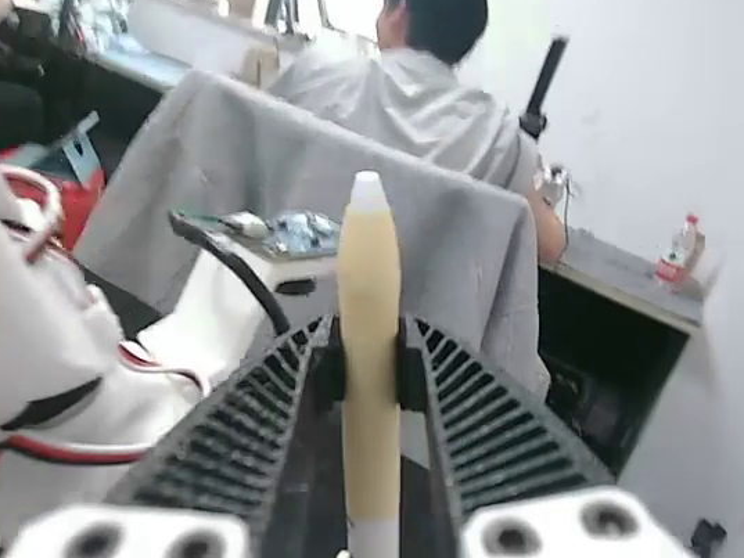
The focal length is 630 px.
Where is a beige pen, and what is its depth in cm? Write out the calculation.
Pixel: (369, 269)
Endpoints: (345, 364), (395, 364)
Apparent span = 395 - 345 = 50 px
True span ≈ 1.0 cm
Depth = focal length * true span / apparent span = 630 * 1.0 / 50 = 12.6 cm
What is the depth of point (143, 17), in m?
2.203
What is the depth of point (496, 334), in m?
0.723
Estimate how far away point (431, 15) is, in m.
0.918
